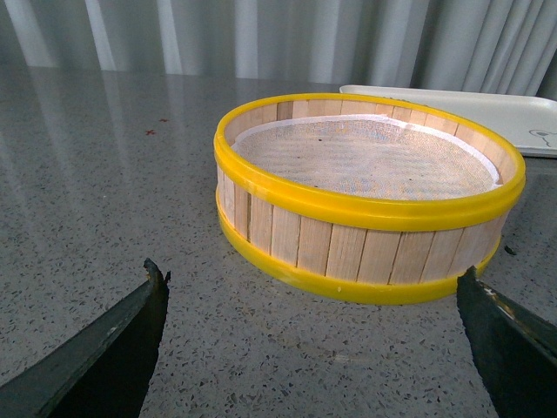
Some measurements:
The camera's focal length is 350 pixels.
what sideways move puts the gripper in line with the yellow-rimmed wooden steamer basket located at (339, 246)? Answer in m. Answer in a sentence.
The sideways correction needed to align the end effector with the yellow-rimmed wooden steamer basket is 0.024 meters to the right.
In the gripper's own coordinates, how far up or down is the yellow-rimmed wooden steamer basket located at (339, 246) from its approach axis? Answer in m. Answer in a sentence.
The TCP, moving up or down in gripper coordinates to center on the yellow-rimmed wooden steamer basket located at (339, 246), needs to go 0.037 meters down.
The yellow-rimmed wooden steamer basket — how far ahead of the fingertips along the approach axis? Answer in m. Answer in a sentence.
The fingertips would draw level with the yellow-rimmed wooden steamer basket after a forward move of 0.074 meters.
